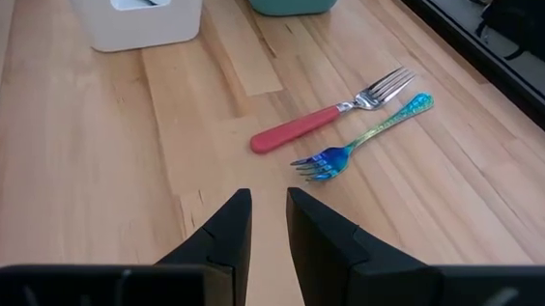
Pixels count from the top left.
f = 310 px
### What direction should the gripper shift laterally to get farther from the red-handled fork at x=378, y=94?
left

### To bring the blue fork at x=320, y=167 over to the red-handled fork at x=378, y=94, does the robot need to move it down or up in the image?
up

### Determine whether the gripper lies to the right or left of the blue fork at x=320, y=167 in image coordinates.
left

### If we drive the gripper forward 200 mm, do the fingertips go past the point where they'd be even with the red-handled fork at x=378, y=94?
no

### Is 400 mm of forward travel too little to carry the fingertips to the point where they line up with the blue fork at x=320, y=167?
no

